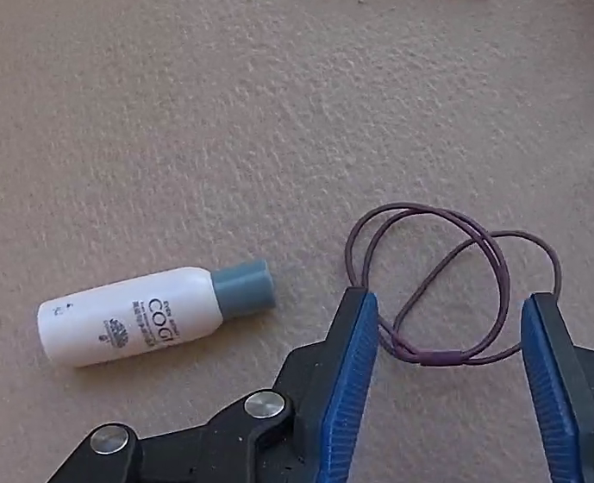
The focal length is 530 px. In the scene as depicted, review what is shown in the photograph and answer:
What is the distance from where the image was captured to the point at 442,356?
16.1cm

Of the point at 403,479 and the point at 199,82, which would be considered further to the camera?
the point at 199,82

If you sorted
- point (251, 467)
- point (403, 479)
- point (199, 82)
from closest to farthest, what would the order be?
point (251, 467), point (403, 479), point (199, 82)

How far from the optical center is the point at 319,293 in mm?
166

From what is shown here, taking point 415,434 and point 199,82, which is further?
point 199,82

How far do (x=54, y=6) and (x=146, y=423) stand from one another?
0.16 meters

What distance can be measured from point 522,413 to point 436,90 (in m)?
0.12

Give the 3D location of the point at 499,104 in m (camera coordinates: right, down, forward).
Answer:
(0.077, -0.052, 0.188)

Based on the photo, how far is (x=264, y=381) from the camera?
0.16m

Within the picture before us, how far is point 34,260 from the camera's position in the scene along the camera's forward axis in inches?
6.53

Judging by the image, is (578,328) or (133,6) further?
(133,6)

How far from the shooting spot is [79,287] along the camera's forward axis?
164 millimetres

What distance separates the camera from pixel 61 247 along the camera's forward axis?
16.8 cm

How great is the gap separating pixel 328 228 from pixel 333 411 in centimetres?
9.1

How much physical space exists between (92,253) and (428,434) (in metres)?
0.12

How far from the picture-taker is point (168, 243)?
0.555ft

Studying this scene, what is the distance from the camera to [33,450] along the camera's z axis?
0.15 m

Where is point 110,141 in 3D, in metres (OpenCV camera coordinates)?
(-0.067, -0.032, 0.179)

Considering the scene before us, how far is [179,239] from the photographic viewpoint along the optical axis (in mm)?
170

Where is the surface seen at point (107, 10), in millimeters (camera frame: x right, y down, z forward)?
(-83, -88, 194)

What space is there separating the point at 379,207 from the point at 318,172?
0.02 m

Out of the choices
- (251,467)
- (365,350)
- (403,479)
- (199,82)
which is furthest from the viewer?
(199,82)

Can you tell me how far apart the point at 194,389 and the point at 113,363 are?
0.03 m
